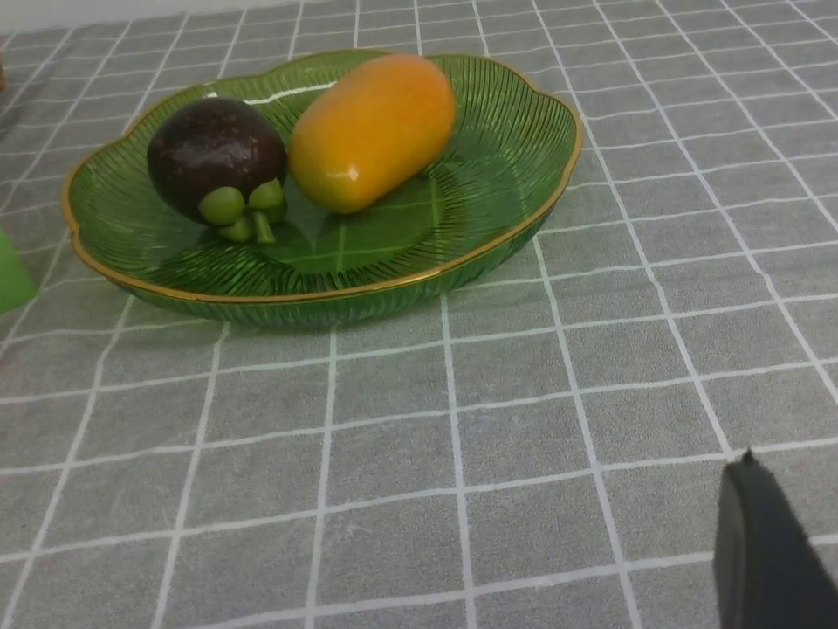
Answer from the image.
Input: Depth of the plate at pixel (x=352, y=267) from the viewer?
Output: 380 mm.
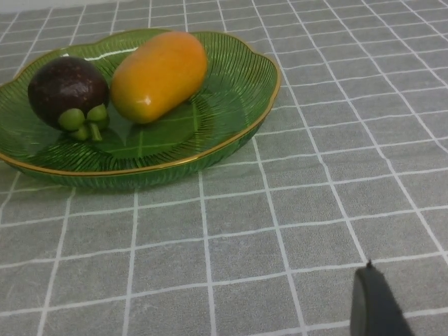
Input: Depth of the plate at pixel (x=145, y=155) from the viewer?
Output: 380 mm.
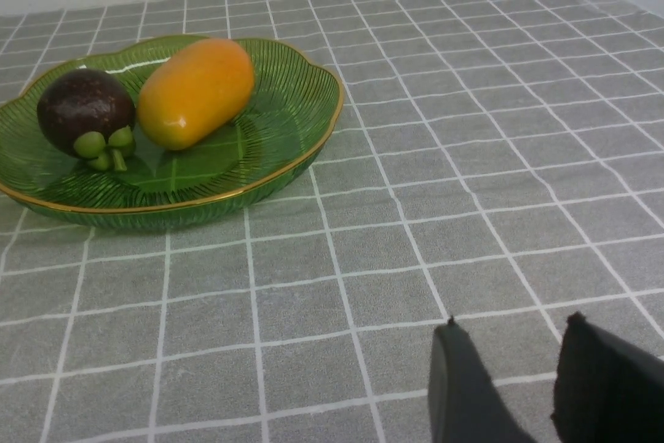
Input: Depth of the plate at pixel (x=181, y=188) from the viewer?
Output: 380 mm.
